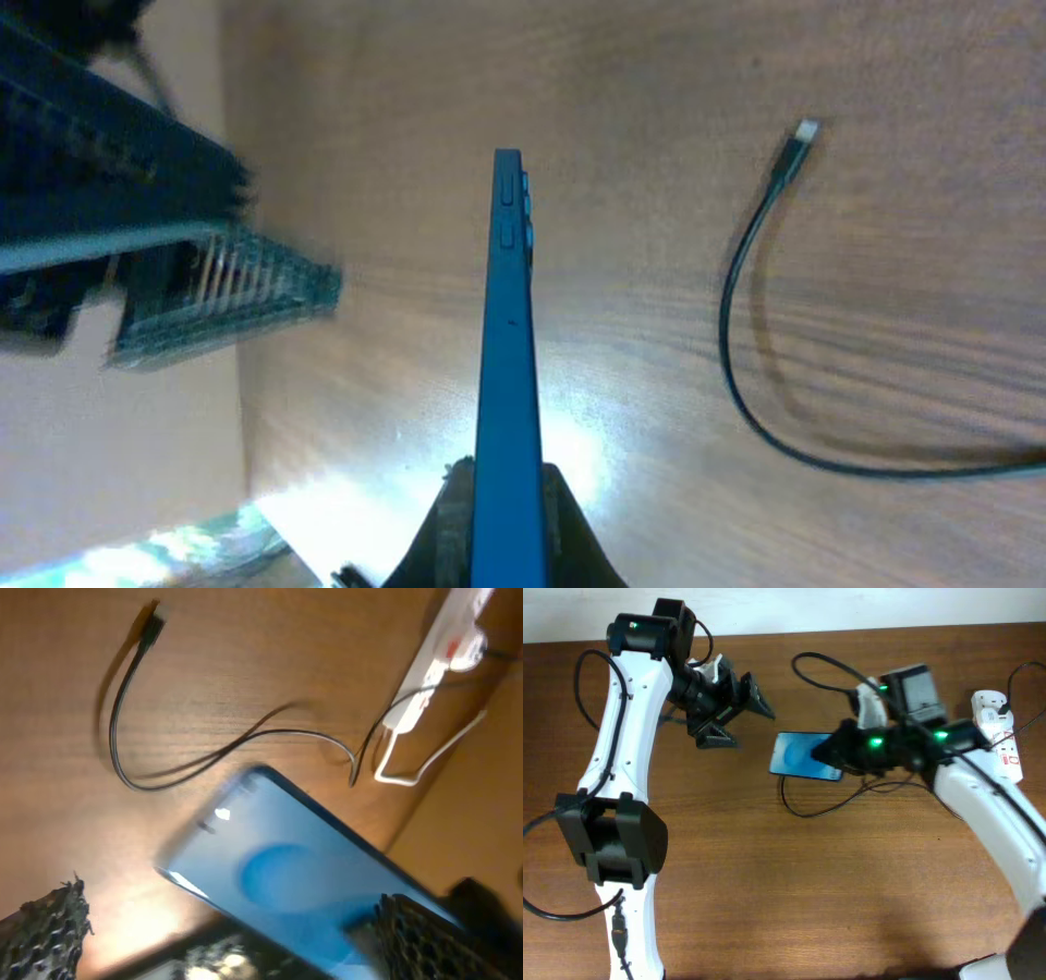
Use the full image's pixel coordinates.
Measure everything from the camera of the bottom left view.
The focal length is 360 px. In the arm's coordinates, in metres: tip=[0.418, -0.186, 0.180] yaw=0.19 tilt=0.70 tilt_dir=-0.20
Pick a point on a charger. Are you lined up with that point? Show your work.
Charger: at (150, 633)
Where the gripper would land if lowered vertically: (44, 676)
Offset right in the image ≈ 0.070 m
Offset up in the image ≈ 0.014 m
Image right, in the arm's axes = (cos(yaw), sin(yaw)) = (cos(0.19), sin(0.19)) = (0.982, 0.189)
Image up, in the arm's axes = (-sin(yaw), cos(yaw)) = (-0.189, 0.982)
Move = offset right · image right + offset up · image up = 0.070 · (0.982, 0.189) + 0.014 · (-0.189, 0.982) = (0.066, 0.027) m
New position = tip + move = (0.418, -0.186) + (0.066, 0.027) = (0.484, -0.159) m
Distance to move = √(0.066² + 0.027²) = 0.071 m
Lined up (within 0.02 m)? 0.071 ≥ 0.02, so no
